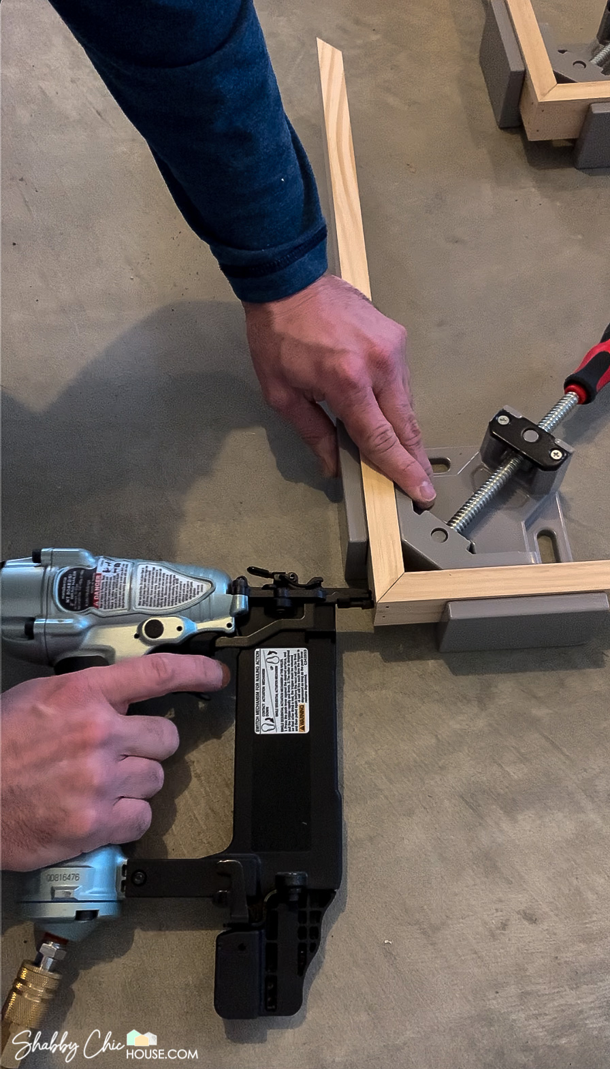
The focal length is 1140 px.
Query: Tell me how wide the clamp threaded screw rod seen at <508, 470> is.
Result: 0.4 inches
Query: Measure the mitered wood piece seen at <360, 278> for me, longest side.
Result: 17.9 inches
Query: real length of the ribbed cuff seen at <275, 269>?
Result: 2.8 inches
